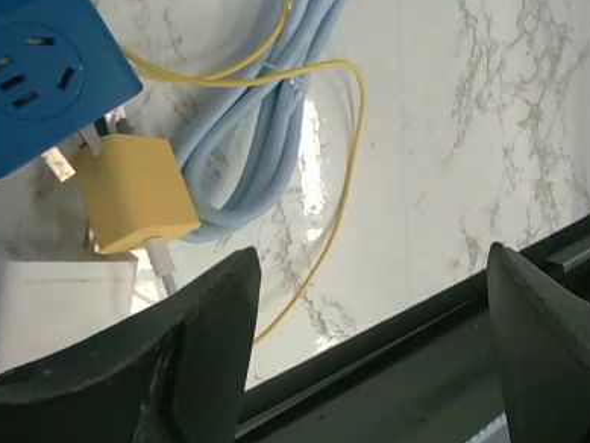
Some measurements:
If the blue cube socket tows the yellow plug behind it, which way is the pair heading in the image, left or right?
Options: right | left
left

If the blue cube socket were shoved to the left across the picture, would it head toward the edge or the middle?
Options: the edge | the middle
the edge

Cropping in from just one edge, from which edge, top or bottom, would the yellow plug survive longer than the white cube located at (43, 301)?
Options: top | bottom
bottom

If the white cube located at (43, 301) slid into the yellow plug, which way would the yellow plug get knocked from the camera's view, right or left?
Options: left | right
right

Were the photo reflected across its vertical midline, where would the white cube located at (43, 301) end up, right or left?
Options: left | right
right

